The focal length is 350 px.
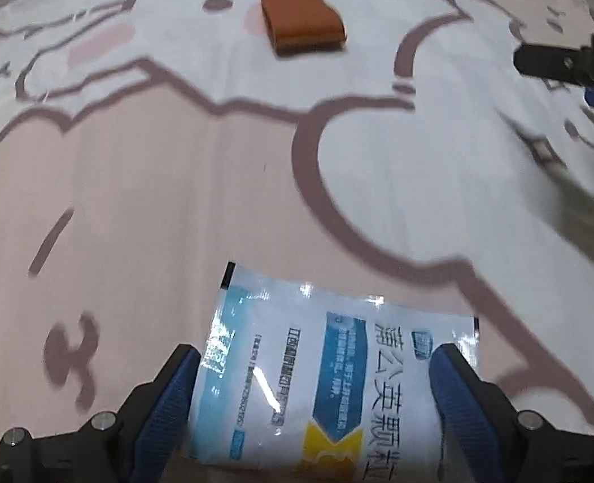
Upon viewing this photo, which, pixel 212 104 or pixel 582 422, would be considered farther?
pixel 212 104

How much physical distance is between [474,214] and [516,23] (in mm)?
267

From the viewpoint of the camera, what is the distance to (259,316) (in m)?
0.11

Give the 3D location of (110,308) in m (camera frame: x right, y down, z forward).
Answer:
(-0.072, 0.025, 0.118)

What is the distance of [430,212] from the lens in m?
0.14

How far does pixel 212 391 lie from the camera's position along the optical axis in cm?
9.8

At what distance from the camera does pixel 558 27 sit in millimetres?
257

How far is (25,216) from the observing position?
0.14 metres

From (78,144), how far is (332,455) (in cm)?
18.9

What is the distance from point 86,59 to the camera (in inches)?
7.71

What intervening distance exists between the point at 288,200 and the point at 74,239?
9.7 centimetres

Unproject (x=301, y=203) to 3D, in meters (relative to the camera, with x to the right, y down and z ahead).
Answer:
(0.002, -0.015, 0.139)

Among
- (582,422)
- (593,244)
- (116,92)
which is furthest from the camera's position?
(116,92)

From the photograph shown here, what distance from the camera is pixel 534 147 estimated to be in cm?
16.2

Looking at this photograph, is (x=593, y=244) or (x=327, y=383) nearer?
(x=327, y=383)

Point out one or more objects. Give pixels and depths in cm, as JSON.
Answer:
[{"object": "brown leather case", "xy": [301, 18], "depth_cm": 17.5}]

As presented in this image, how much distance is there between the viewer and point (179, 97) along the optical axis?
6.66 inches

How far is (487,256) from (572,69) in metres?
0.10
